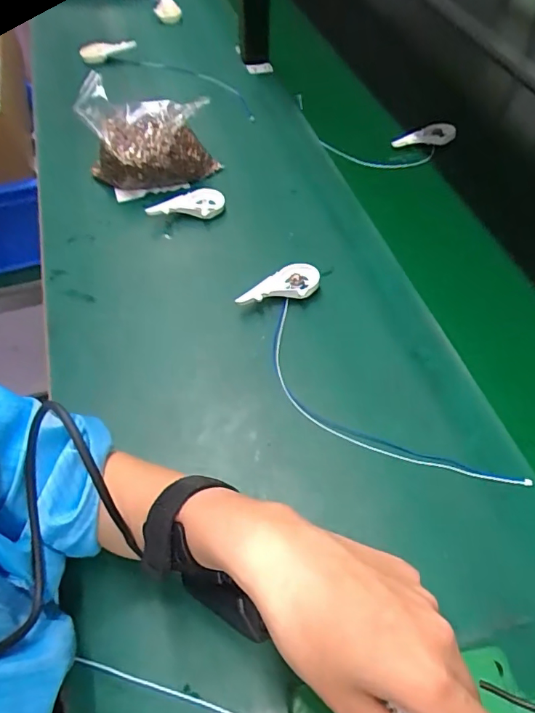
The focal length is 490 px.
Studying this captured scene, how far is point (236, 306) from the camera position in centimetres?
52.2

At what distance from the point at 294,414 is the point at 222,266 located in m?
0.220

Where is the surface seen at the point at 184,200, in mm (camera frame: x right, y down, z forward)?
(-107, -202, 629)

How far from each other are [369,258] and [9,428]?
42.1 centimetres

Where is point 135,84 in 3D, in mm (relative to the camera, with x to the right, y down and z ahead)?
(-245, -506, 906)

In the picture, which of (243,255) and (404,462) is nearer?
(404,462)

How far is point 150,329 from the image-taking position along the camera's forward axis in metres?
0.520

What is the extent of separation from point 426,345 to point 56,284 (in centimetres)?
41.3

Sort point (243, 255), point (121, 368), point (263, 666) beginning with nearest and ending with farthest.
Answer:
1. point (263, 666)
2. point (121, 368)
3. point (243, 255)

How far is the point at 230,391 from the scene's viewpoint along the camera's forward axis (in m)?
0.464

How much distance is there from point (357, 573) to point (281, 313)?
33.5 cm

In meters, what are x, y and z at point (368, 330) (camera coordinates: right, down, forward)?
(0.109, -0.028, 0.522)

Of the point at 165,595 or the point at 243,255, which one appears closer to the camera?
the point at 165,595

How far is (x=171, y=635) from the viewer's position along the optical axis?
34.3 cm

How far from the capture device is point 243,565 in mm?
214

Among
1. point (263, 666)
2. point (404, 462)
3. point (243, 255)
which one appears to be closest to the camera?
point (263, 666)

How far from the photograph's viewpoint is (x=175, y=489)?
27.3cm

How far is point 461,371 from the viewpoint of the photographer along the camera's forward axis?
47.2 cm

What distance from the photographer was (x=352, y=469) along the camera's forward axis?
0.422m

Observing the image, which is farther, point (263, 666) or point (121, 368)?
point (121, 368)

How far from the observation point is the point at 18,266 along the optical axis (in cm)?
89.3

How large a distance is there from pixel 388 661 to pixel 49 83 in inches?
31.76

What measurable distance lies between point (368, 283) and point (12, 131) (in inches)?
26.23
